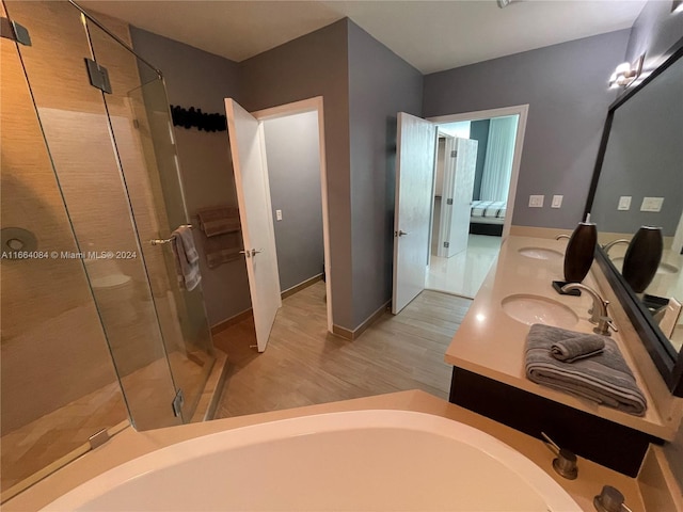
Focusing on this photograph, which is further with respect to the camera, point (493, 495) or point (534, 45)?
point (534, 45)

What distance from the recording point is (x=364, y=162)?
2158mm

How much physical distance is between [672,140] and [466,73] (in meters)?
2.11

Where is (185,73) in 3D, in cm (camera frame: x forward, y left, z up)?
(206, 123, 144)

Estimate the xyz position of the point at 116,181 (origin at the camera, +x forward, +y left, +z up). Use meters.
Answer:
(1.69, 1.45, 0.48)

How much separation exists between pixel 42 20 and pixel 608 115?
12.3ft

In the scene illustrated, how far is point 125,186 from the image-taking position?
5.64ft

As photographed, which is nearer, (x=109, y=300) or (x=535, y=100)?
(x=109, y=300)

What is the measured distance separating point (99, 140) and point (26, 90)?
323mm

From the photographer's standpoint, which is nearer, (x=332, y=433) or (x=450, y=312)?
(x=332, y=433)

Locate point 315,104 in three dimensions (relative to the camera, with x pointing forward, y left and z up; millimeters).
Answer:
(2014, 201, 1171)

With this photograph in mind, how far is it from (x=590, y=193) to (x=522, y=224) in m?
0.55

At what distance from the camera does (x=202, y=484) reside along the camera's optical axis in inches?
34.2

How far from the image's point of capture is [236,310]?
276cm

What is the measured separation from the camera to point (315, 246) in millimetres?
3588

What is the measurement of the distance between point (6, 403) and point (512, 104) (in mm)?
4186

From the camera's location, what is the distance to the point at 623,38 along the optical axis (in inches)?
78.0

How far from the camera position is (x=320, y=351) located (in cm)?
228

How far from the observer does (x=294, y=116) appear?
9.82ft

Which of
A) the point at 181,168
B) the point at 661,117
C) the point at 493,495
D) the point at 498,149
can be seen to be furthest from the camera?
the point at 498,149

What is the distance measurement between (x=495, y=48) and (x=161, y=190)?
9.86ft

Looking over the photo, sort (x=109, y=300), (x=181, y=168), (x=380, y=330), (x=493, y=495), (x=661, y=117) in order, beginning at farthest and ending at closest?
(x=380, y=330)
(x=181, y=168)
(x=109, y=300)
(x=661, y=117)
(x=493, y=495)

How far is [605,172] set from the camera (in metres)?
1.97
